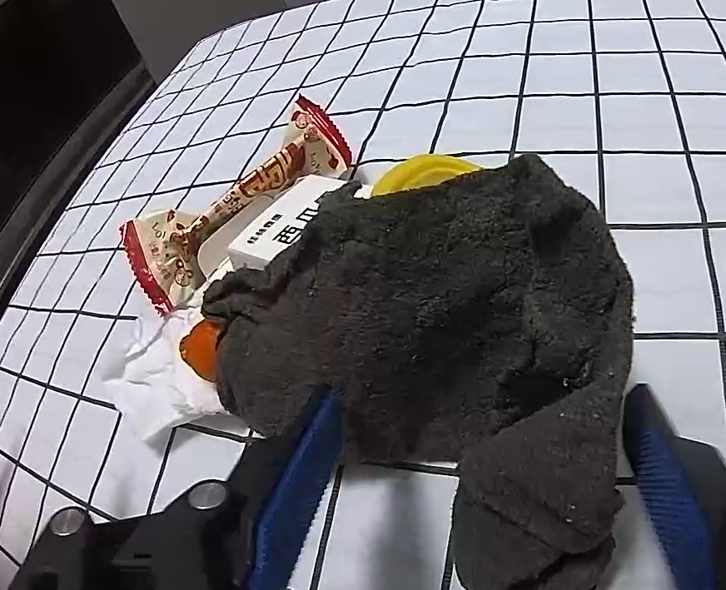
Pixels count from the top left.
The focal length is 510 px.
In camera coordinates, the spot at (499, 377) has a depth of 11.5 cm.
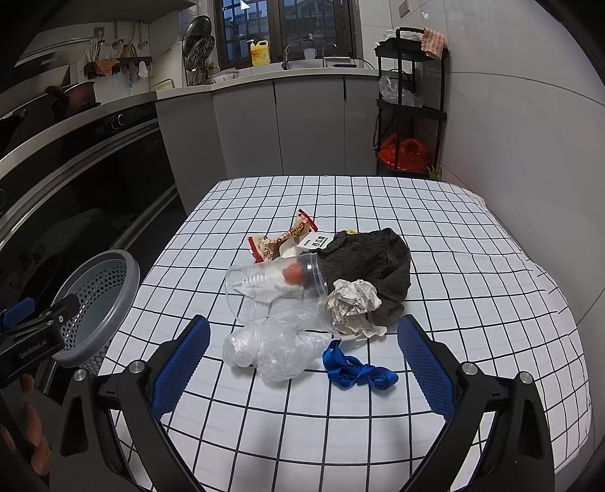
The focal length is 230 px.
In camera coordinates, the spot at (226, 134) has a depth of 114.6 cm.
